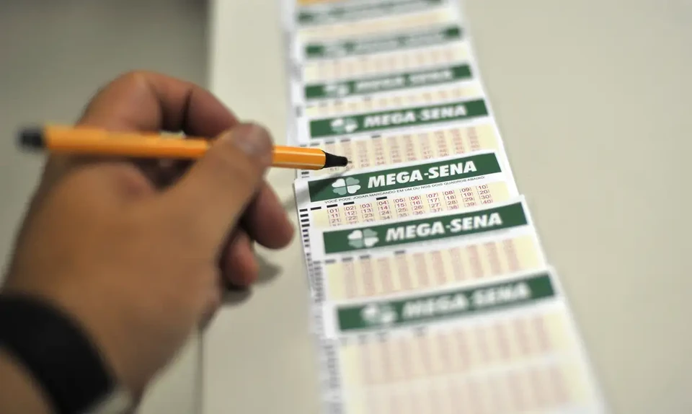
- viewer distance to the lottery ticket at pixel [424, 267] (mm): 263
